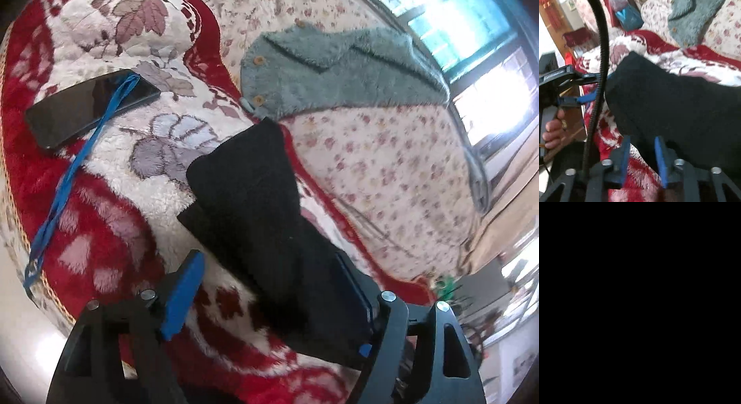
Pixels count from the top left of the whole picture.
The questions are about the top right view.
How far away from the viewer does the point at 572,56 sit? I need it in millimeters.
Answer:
The point at 572,56 sits about 1393 millimeters away.
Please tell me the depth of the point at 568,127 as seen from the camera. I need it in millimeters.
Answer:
Close to 817 millimeters.
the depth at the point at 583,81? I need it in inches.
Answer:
It's roughly 7.5 inches from the lens.
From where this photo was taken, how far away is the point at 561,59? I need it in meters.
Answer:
Depth: 1.591 meters.
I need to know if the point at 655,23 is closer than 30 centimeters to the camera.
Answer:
No
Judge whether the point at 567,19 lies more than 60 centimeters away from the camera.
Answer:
Yes
